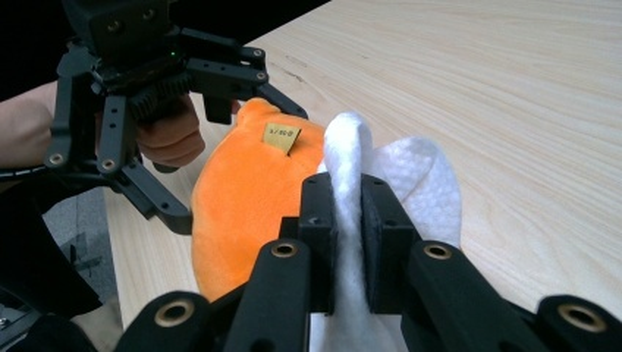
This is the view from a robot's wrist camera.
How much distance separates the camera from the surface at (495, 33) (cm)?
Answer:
36.4
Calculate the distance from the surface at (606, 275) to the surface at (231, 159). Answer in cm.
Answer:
20.5
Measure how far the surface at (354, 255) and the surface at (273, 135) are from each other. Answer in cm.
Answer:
8.1
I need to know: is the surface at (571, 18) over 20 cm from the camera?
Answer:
yes
